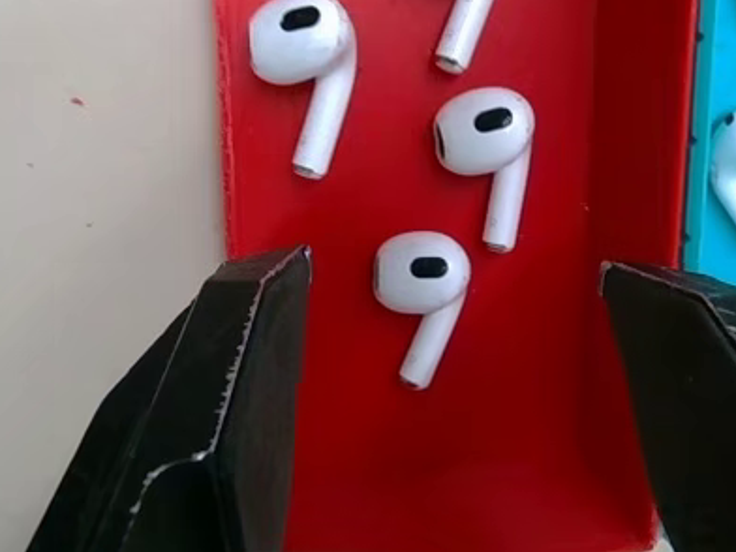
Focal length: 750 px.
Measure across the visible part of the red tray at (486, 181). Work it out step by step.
True size ≈ 7.8 cm
Endpoints: (224, 181), (684, 181)
Apparent size = 684 - 224 = 460 px
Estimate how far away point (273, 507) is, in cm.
7.4
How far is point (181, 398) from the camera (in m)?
0.066
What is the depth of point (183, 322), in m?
0.079
